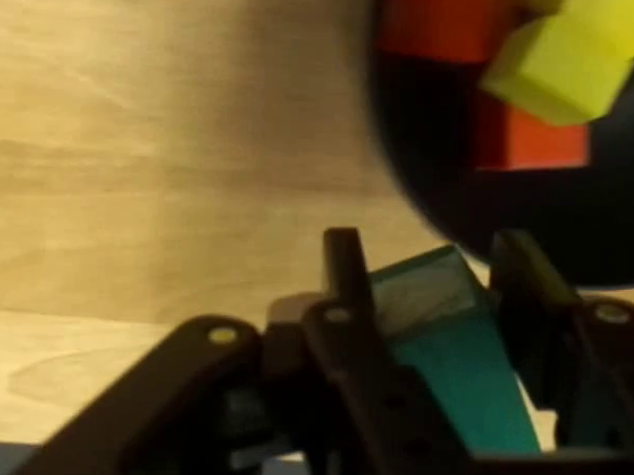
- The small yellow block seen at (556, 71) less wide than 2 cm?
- nope
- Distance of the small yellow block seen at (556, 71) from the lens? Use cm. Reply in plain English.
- Estimated at 21.2 cm.
